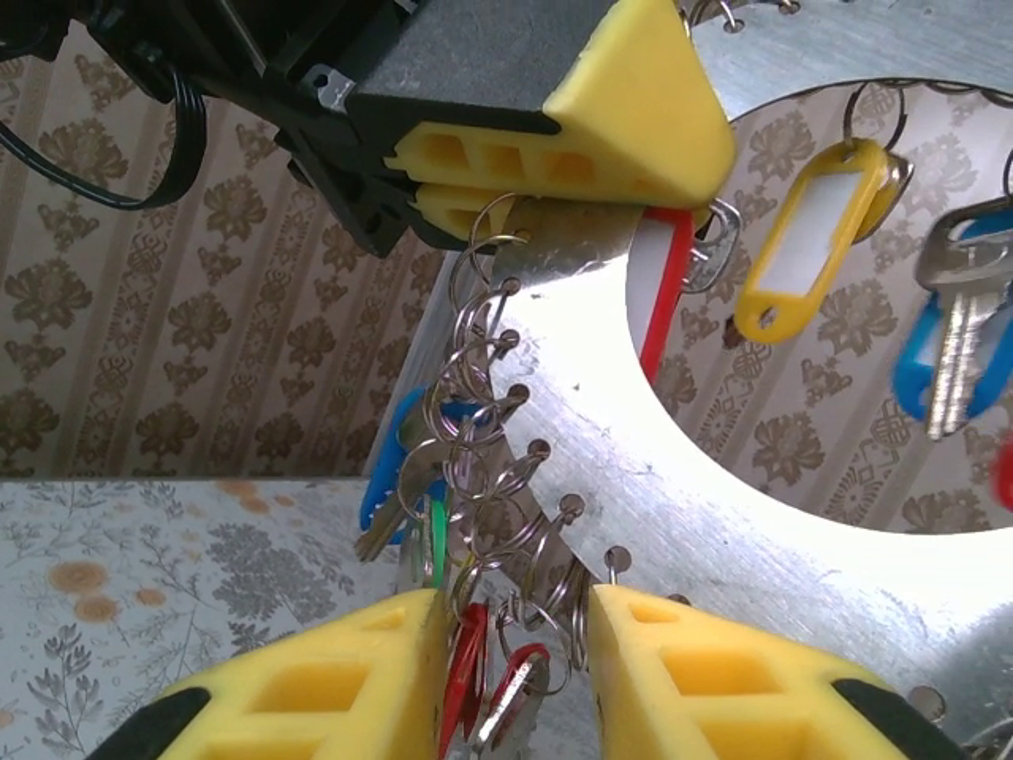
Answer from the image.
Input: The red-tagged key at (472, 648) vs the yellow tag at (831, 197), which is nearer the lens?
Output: The red-tagged key.
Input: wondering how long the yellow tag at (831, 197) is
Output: Around 4.7cm.
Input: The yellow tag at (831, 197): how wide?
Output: Around 1.6cm.
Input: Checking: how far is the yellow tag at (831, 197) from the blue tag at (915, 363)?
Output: Around 4.0cm.
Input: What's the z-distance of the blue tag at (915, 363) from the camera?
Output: Around 13.0cm.
